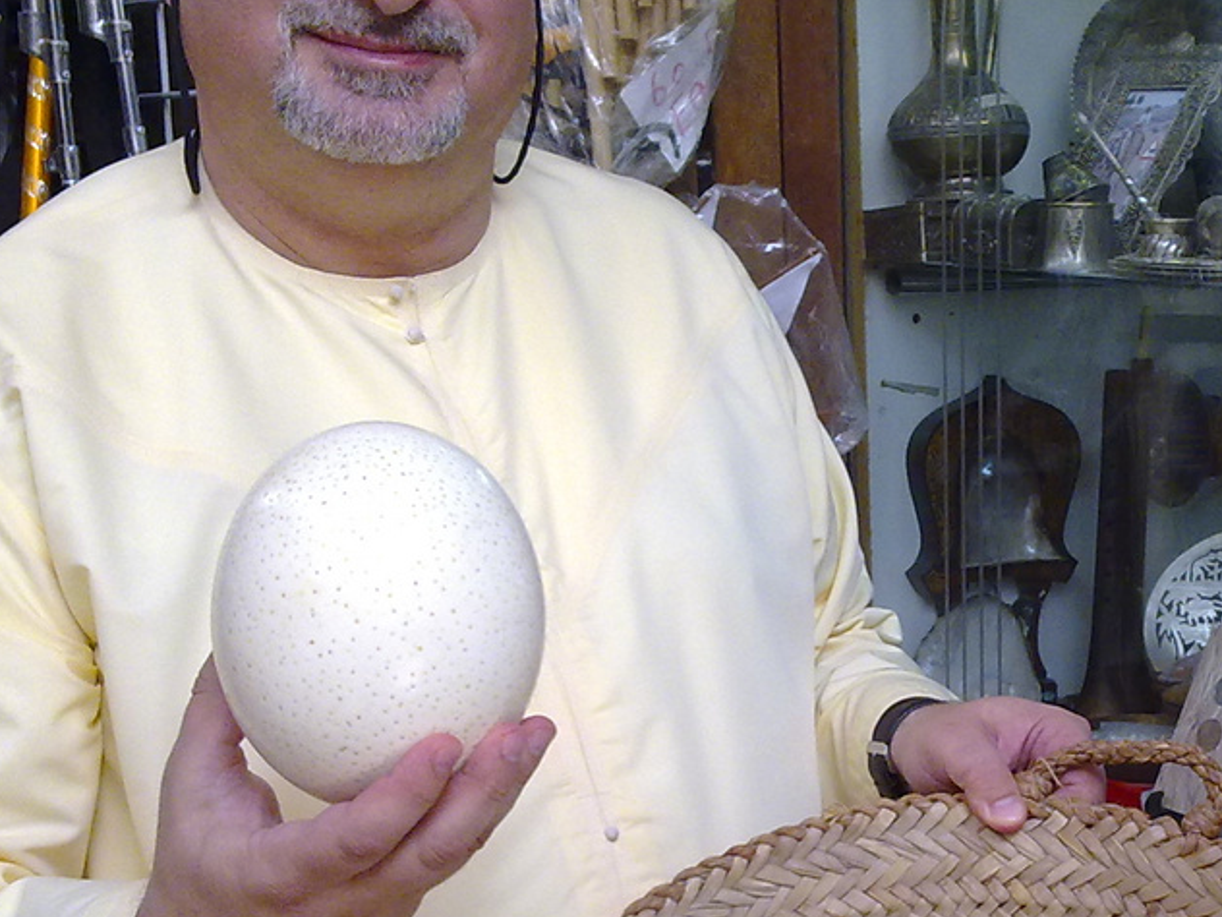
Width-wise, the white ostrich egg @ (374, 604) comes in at 0.13 m.
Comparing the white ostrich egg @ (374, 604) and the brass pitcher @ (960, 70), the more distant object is the brass pitcher.
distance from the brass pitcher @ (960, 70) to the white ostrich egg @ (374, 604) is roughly 0.97 m
